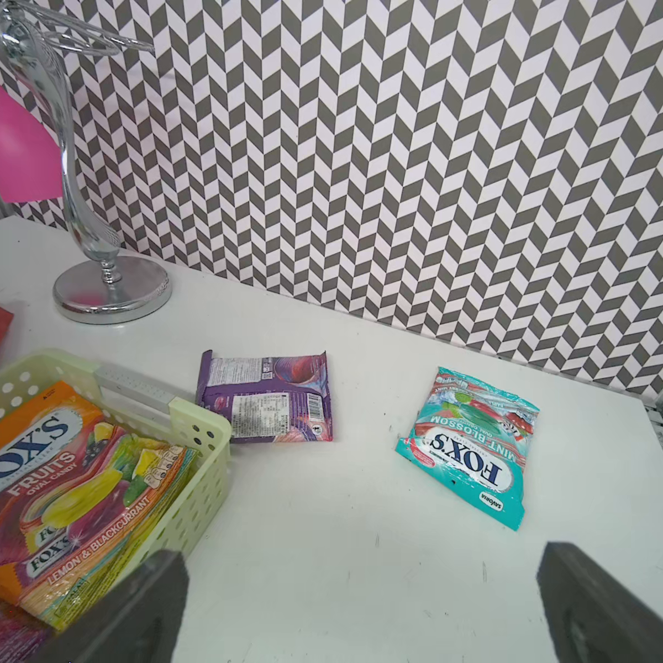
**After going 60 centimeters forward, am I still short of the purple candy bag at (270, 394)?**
no

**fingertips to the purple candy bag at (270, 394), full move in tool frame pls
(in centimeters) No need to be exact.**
8 centimeters to the left; 15 centimeters down; 30 centimeters forward

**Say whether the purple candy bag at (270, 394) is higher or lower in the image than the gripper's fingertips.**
higher

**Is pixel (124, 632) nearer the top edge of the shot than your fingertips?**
no

